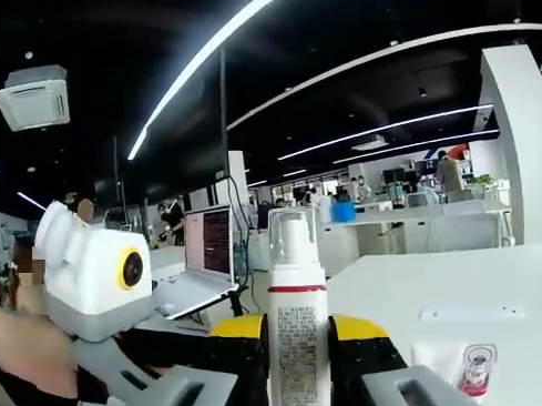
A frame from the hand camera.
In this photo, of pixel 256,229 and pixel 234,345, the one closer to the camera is pixel 234,345.
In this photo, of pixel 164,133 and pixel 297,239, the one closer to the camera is pixel 297,239.
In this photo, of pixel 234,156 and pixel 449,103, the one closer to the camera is pixel 449,103.
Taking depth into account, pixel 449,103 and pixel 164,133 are 4.6 metres apart.
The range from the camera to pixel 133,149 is 3.5 metres.
